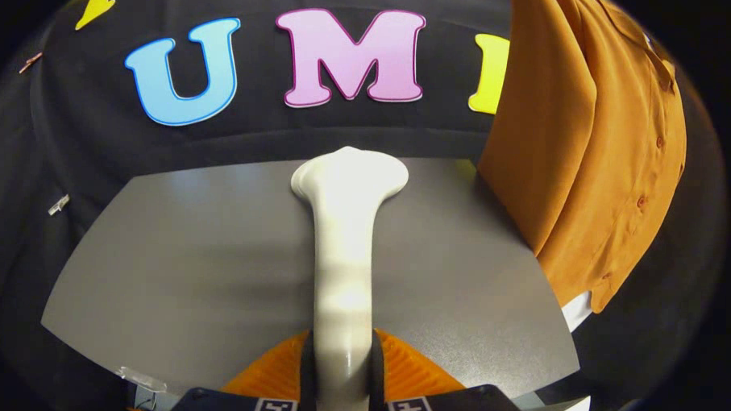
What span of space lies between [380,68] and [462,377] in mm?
678

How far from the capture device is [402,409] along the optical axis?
5.7 centimetres

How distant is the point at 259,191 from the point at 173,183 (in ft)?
0.511

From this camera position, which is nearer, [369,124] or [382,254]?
[382,254]

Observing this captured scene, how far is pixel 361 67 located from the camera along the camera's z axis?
1.844ft

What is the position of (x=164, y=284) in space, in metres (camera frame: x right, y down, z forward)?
(-0.177, 0.077, 0.174)

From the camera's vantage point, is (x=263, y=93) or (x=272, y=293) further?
(x=263, y=93)

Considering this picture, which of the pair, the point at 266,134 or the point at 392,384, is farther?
the point at 266,134

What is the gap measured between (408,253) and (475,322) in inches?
3.32

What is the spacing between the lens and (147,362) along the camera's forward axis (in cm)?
11.0

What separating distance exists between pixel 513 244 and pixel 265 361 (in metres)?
0.227

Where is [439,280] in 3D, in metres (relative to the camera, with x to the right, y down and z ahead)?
(0.058, 0.064, 0.189)

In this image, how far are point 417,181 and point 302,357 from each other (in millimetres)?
244

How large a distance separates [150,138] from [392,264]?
0.747 meters

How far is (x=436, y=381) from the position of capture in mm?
79

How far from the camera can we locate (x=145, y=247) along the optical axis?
0.207 meters

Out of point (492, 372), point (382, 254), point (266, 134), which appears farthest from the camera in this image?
point (266, 134)

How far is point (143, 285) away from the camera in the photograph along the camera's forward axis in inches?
6.64

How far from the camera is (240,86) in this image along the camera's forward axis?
528 mm

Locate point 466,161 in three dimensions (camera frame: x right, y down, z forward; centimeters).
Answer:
(14.0, -7.1, 34.3)

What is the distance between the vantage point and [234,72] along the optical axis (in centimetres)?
49.5

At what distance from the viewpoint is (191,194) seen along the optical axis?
282mm

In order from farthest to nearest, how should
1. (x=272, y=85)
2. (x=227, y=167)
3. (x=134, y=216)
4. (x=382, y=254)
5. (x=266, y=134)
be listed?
(x=266, y=134) → (x=272, y=85) → (x=227, y=167) → (x=134, y=216) → (x=382, y=254)
